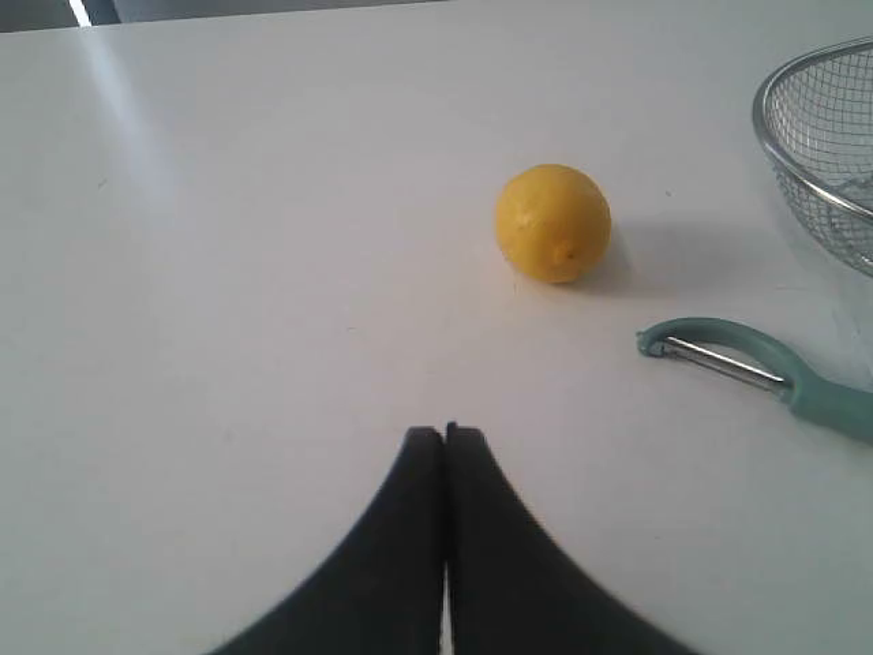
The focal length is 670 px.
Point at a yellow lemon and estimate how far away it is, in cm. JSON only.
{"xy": [553, 225], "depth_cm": 29.1}
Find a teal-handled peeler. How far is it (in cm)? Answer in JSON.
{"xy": [764, 373], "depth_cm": 27.1}
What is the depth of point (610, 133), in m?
0.438
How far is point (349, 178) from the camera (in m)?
0.419
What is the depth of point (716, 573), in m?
0.223
